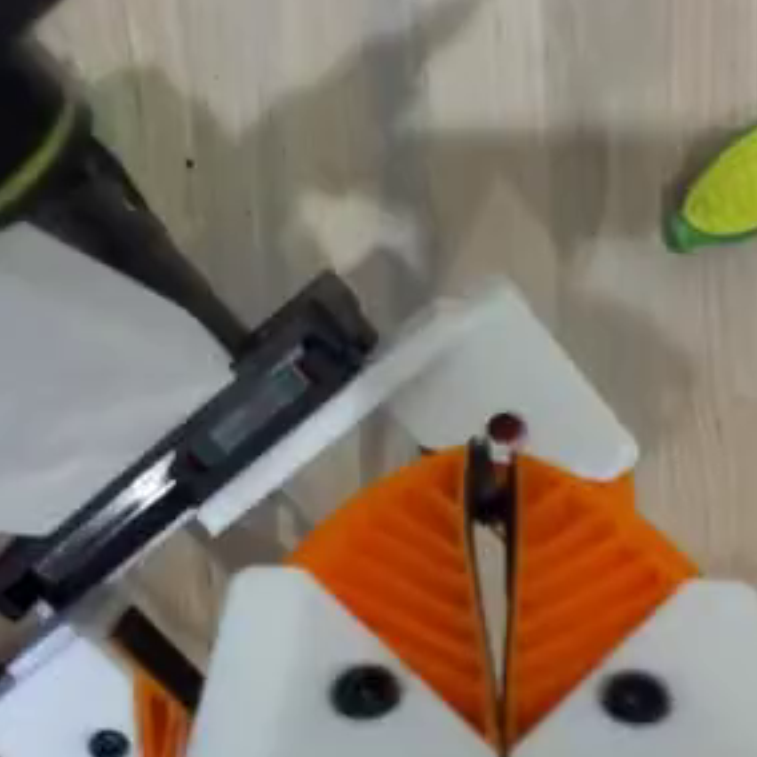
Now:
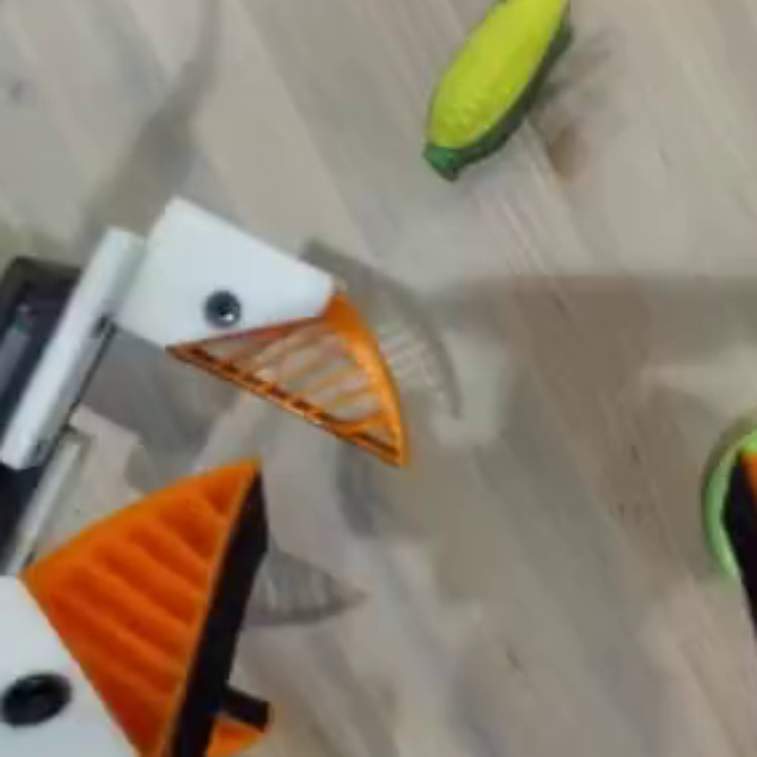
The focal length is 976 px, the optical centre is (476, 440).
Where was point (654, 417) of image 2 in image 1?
[753, 564]
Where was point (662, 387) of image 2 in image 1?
out of view
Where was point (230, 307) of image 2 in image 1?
[509, 432]
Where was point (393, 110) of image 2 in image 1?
[646, 148]
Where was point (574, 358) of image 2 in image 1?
[705, 476]
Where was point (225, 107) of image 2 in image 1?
[471, 61]
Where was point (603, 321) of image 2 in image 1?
[751, 453]
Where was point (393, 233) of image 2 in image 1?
[586, 275]
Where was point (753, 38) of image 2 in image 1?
out of view
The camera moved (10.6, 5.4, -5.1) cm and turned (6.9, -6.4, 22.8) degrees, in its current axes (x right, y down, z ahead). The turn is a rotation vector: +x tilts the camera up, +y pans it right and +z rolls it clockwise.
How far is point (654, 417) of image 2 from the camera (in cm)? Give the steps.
Same point in image 1: (753, 564)
Lens distortion: small
With the camera's turn undone = (753, 564) rotated by (-6.9, 6.4, -22.8) degrees = (930, 543)
Parallax in x = 930 - 654 = 276 px
Pixels from centre = 930 - 476 = 454 px
Depth = (focal length × move right - pixels from centre × move ahead) / parallax = (976 × 10.6 - 454 × (-5.1)) / 276 = (10345.6 - (-2315.4)) / 276 = 12661 / 276 = 45.9 cm
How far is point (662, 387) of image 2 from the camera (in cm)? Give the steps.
Same point in image 1: out of view, so can't triangulate
Estimated depth ≈ 45.7 cm
